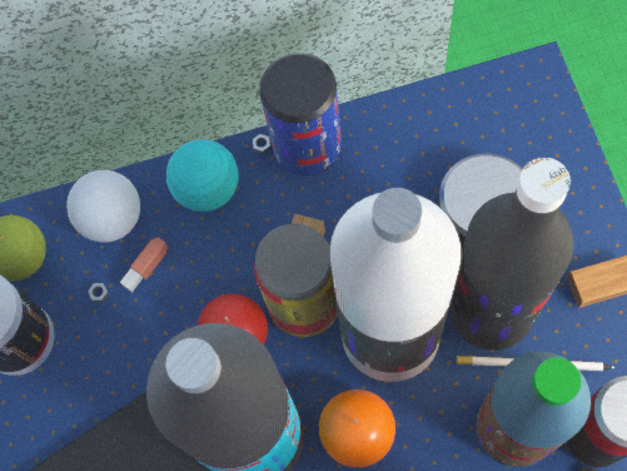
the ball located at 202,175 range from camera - 886 mm
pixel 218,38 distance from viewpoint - 1301 mm
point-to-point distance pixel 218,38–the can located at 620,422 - 779 mm
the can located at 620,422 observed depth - 725 mm
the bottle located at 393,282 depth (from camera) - 639 mm
